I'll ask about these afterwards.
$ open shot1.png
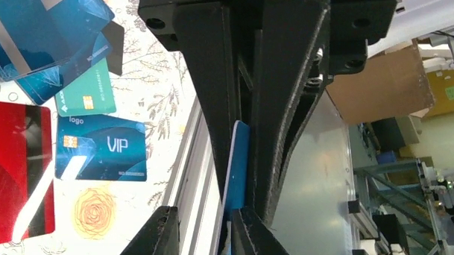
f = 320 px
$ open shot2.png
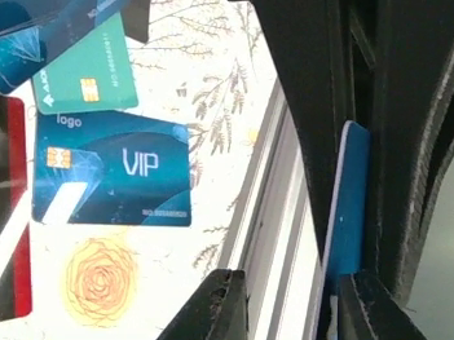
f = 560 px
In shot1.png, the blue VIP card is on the left.
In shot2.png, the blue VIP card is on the left.
